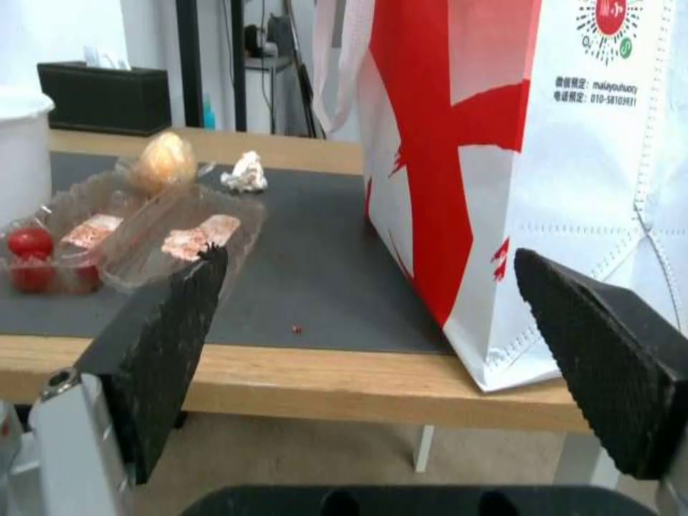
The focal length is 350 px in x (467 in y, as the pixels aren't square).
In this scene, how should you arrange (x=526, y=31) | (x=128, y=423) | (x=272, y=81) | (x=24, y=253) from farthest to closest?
(x=272, y=81) → (x=24, y=253) → (x=526, y=31) → (x=128, y=423)

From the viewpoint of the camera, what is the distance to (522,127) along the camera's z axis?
20.2 cm

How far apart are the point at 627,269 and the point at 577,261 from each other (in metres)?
0.041

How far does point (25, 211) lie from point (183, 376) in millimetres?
430

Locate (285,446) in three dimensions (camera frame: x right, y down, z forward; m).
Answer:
(-0.203, 0.485, 1.178)

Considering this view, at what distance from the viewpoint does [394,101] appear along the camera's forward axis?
30.3 cm

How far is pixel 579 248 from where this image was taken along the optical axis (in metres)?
0.232

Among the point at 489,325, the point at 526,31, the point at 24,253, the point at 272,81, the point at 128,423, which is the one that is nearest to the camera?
the point at 128,423

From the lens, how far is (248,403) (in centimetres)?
24.8

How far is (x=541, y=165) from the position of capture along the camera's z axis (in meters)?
0.213

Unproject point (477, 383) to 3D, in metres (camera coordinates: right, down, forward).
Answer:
(0.096, 0.070, 0.254)

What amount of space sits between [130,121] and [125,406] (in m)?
0.791

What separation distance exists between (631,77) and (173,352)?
0.868 feet

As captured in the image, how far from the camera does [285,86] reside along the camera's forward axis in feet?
8.185

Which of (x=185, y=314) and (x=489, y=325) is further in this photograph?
(x=489, y=325)

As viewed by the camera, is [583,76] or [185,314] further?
[583,76]

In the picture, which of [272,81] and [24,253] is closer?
[24,253]

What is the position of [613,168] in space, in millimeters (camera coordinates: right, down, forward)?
(170, -41, 222)

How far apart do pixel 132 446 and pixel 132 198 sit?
0.457 meters

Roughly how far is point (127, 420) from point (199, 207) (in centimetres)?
40.6

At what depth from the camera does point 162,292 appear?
9.3cm

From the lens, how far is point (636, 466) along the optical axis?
0.076m

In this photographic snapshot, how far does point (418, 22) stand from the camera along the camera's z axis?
0.848 feet
